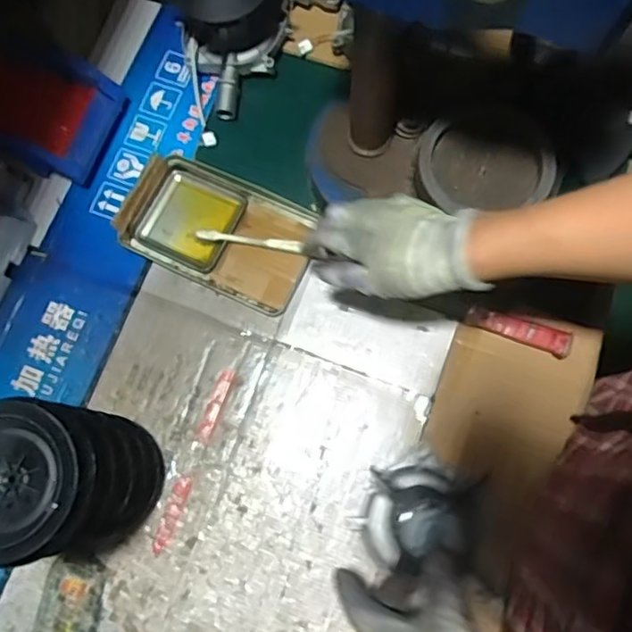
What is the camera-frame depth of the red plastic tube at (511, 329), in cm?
59.0
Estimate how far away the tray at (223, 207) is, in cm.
62.6
